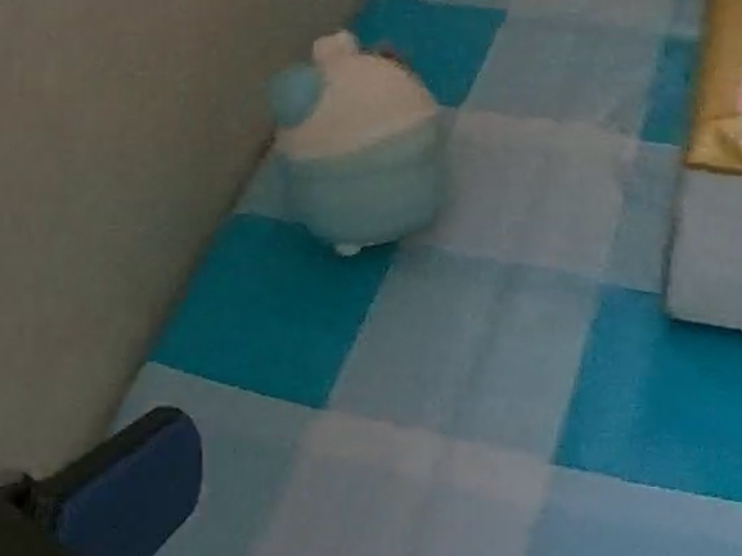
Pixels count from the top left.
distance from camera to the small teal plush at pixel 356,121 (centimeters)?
23.5 cm.
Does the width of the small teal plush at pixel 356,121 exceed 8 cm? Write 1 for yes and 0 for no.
0
